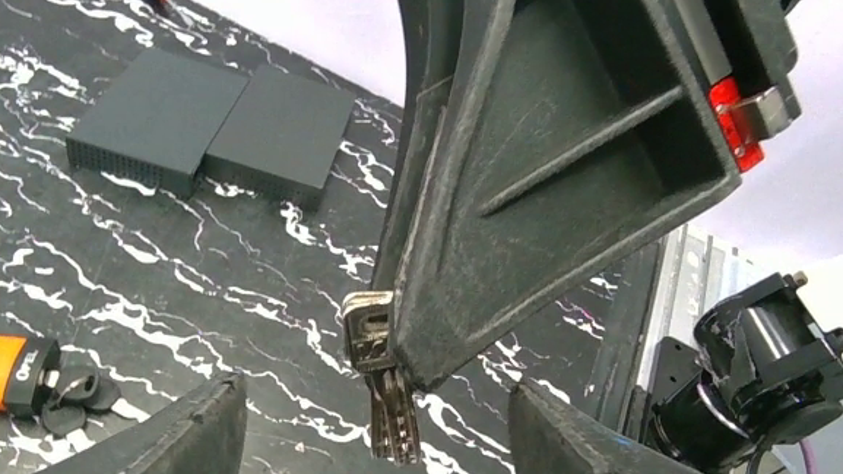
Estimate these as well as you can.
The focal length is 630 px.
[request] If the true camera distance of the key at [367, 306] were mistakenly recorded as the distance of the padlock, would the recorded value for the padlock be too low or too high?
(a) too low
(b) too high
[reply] a
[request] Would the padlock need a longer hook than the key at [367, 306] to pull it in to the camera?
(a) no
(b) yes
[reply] b
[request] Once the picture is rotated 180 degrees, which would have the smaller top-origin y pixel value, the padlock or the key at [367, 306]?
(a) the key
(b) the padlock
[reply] b
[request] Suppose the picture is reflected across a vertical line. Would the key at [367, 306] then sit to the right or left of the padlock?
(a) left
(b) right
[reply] a
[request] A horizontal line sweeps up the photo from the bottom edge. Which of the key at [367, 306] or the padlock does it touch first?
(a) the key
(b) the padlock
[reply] b
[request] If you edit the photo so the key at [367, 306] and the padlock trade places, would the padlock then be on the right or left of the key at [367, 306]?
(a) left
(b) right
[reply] b
